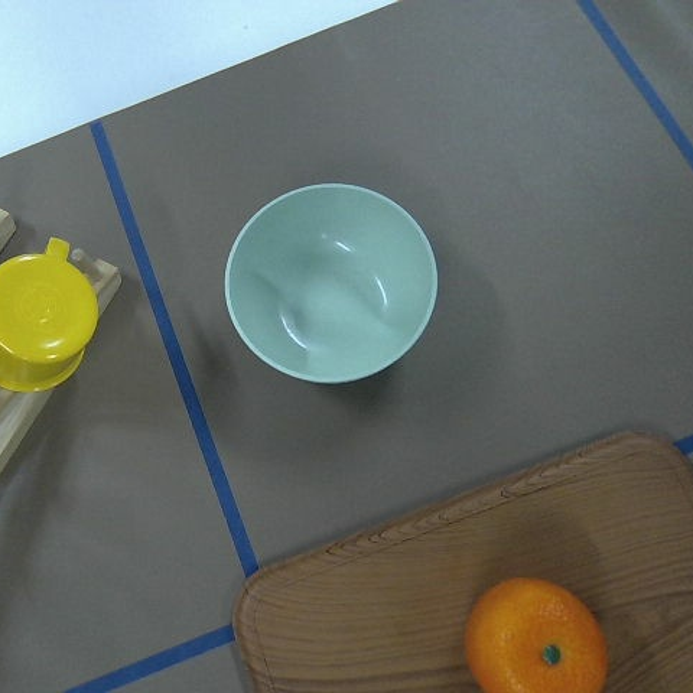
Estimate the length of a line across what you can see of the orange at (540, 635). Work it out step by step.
Physical span ≈ 7.0 cm
Endpoints: (465, 635), (602, 635)
Span in pixels = 602 - 465 = 137 px
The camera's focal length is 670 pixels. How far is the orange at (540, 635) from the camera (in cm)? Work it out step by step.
Depth = focal length * physical span / span in pixels = 670 * 7.0 / 137 = 34.2 cm
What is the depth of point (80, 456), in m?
0.470
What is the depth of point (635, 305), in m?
0.457
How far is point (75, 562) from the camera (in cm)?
44.9
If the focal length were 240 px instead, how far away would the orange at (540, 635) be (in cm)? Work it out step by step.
Depth = focal length * physical span / span in pixels = 240 * 7.0 / 137 = 12.3 cm
